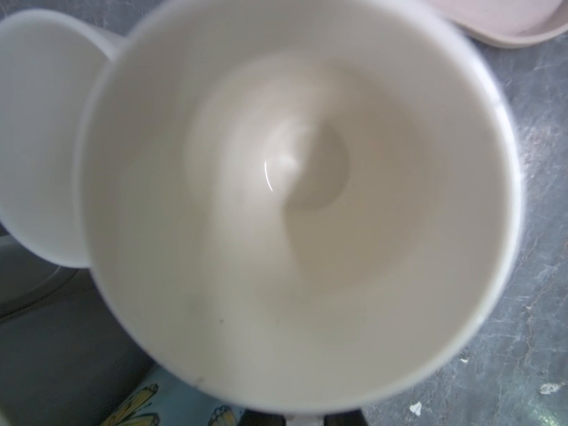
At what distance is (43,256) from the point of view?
0.328ft

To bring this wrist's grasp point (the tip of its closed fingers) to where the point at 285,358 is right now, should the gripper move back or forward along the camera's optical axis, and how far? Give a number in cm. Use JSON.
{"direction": "back", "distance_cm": 2.6}

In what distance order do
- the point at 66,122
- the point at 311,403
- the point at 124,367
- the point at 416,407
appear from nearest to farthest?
1. the point at 311,403
2. the point at 66,122
3. the point at 124,367
4. the point at 416,407

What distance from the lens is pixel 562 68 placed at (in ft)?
0.37

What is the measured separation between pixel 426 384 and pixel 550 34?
20.4cm

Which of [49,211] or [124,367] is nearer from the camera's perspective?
[49,211]

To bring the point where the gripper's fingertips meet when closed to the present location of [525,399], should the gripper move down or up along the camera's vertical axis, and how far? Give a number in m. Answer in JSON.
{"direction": "down", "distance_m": 0.067}

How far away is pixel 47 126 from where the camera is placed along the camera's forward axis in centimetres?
11.0

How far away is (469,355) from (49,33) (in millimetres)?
257

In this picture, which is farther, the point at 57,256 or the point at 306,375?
the point at 57,256

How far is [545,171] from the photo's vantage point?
0.12 metres

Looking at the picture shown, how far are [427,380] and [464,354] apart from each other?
31 mm

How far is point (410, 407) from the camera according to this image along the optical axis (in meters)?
0.17

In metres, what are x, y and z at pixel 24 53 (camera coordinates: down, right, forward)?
(-0.052, -0.090, 0.092)

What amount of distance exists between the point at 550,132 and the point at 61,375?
271mm

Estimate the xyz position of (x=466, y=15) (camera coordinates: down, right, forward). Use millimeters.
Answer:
(-99, 97, 117)

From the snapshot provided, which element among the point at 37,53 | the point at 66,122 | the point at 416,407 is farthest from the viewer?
the point at 416,407

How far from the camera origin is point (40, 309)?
0.479 feet

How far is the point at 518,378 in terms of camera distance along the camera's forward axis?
144mm

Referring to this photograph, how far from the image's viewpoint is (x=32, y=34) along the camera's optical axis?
0.286 ft

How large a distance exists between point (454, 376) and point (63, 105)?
0.26 metres

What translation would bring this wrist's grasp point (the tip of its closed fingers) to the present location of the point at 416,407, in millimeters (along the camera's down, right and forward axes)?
(82, 88, 71)

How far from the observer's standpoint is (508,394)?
0.484ft

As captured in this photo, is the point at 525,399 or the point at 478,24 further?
the point at 525,399

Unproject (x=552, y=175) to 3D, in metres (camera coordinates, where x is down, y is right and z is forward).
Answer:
(-0.020, 0.153, 0.121)

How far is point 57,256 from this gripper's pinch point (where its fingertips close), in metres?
0.10
